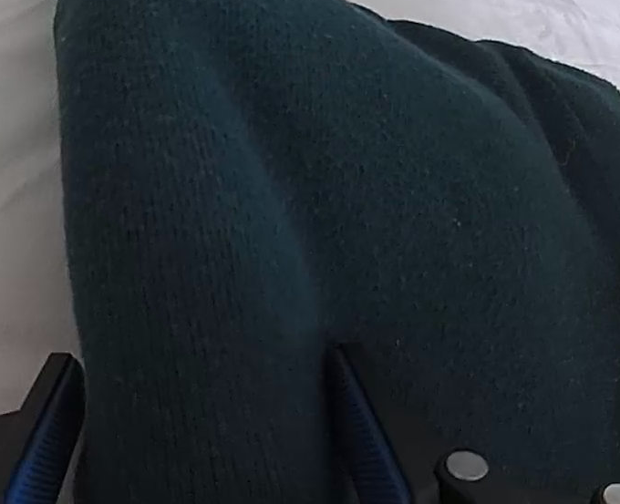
what is distance of the dark green knitted garment seen at (291, 223) to the camera
Use centimetres. Round it.
=> Around 12 cm
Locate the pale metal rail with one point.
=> Pale metal rail not visible
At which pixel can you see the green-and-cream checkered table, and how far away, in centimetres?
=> Not in this picture
